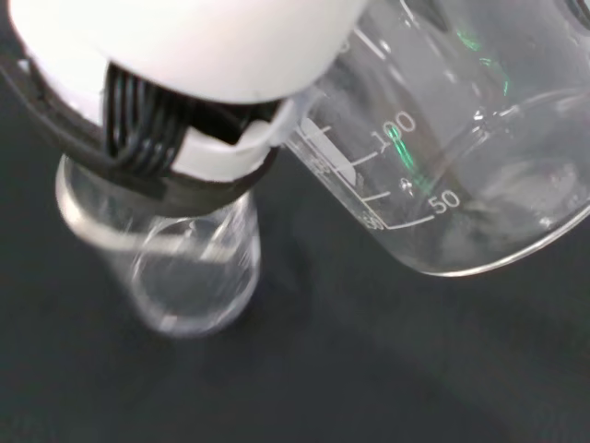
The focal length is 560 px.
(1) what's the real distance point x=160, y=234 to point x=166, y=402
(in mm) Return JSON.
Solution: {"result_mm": 89}
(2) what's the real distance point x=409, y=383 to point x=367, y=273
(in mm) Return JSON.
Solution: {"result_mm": 59}
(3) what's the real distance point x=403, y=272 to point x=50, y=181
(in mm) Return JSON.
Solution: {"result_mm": 202}
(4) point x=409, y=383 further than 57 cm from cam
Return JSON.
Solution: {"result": false}
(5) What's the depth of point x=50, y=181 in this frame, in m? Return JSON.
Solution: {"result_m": 0.32}
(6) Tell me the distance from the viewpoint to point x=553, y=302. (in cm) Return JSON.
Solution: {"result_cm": 29}
